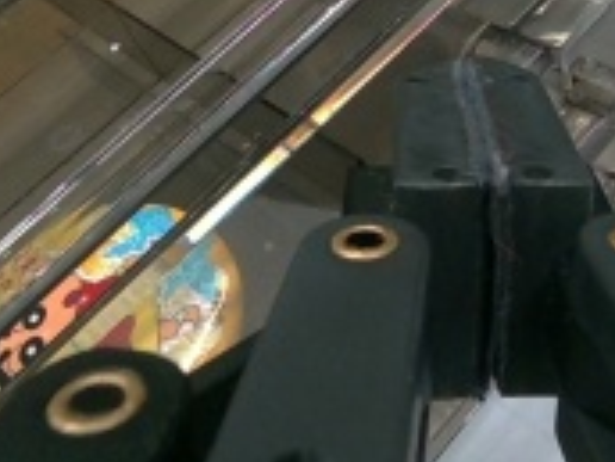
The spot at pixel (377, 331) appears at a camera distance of 66 mm.
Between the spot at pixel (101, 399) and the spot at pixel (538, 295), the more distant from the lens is the spot at pixel (538, 295).
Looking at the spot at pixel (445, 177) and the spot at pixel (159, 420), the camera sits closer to the spot at pixel (159, 420).
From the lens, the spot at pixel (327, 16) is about 96 mm away.
